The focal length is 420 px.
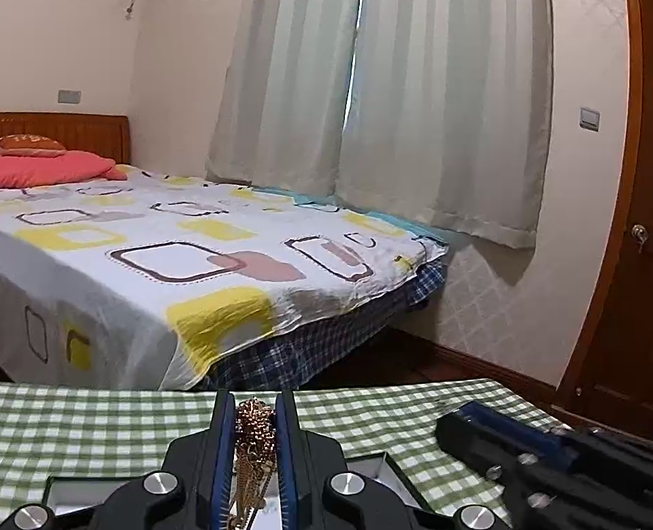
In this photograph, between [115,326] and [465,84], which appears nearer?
[115,326]

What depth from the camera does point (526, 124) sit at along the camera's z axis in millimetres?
1454

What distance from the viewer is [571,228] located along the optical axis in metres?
1.526

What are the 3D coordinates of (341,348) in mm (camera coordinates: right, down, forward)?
(39, 209, 1050)

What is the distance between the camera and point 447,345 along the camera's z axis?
1.838 m

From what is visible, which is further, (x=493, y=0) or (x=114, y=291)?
(x=493, y=0)

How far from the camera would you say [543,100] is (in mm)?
1454

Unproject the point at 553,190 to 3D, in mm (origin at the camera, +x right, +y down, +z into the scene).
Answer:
(948, -318, 1540)

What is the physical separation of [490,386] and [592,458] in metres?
0.590

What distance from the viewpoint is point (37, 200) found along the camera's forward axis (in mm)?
1231

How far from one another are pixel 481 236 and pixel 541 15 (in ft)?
3.313

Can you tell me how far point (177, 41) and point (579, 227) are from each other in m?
2.495

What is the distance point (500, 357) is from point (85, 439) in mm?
1727

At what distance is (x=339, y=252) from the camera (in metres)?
1.216

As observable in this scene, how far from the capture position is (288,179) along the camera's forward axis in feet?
6.544

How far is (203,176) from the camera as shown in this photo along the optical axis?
236.1 centimetres

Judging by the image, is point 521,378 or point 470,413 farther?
point 521,378

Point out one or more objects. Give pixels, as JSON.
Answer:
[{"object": "gold chain ornament", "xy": [251, 460]}]
